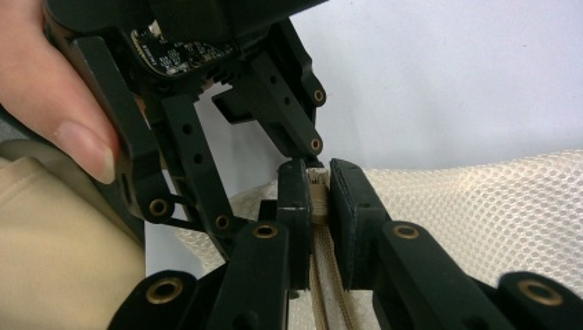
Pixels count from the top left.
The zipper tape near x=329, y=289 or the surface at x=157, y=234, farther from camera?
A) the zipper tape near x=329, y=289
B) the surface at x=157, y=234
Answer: B
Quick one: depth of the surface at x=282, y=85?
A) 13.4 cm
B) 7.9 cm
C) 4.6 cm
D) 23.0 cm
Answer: A
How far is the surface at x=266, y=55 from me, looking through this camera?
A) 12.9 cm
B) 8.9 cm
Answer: A
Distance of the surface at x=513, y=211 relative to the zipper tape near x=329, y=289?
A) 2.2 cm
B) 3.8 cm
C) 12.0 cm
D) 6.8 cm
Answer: C
